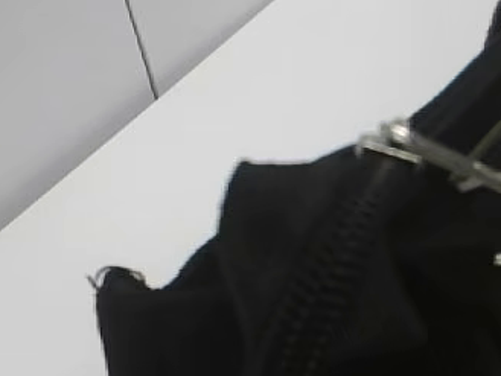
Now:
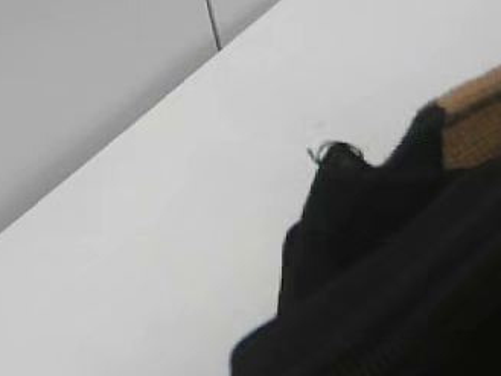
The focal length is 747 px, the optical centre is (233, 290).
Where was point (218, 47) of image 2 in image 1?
[155, 96]
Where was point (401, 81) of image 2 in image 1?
[343, 126]
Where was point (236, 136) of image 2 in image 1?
[175, 186]
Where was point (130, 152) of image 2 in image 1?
[62, 207]
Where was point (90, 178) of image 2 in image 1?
[19, 235]
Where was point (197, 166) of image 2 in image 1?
[134, 219]
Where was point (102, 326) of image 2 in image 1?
out of view
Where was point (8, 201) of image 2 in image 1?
out of view
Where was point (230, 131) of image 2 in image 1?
[169, 182]
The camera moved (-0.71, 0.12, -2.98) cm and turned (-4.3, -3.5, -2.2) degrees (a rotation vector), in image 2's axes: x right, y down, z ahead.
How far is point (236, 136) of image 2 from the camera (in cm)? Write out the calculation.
Match in image 1: (175, 186)
Lens distortion: small
Without the rotation = (175, 186) rotated by (4.3, 3.5, 2.2) degrees = (225, 127)
Shift in x = 225 − 236 = -11 px
Pixels from centre = 225 − 233 = -8 px
Depth = (focal length × move right − pixels from centre × move ahead) / shift = (747 × (-0.71) − (-8) × (-2.98)) / (-11) = (-530.37 − 23.84) / (-11) = -554.21 / (-11) = 50.4 cm
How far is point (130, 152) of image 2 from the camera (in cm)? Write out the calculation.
Match in image 1: (62, 207)
Lens distortion: small
Without the rotation = (62, 207) rotated by (4.3, 3.5, 2.2) degrees = (112, 145)
Shift in x = 112 − 130 = -18 px
Pixels from centre = 112 − 233 = -121 px
Depth = (focal length × move right − pixels from centre × move ahead) / shift = (747 × (-0.71) − (-121) × (-2.98)) / (-18) = (-530.37 − 360.58) / (-18) = -890.95 / (-18) = 49.5 cm
